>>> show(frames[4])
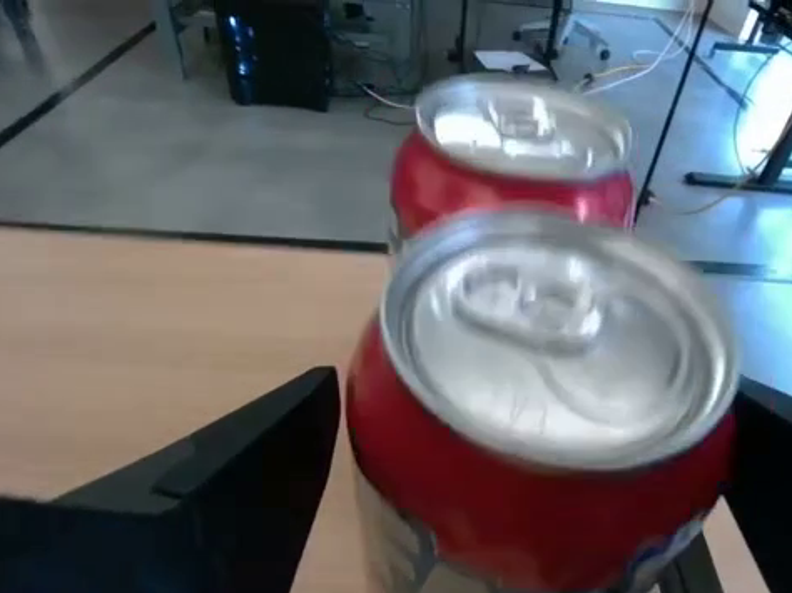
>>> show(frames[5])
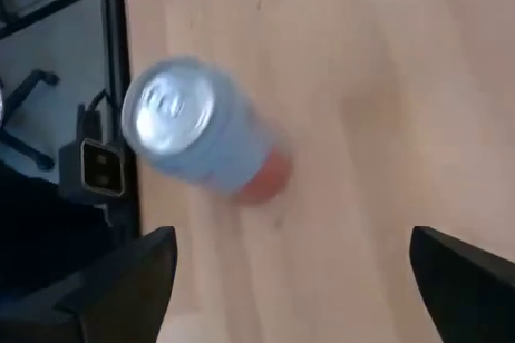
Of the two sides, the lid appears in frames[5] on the left.
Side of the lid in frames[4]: right.
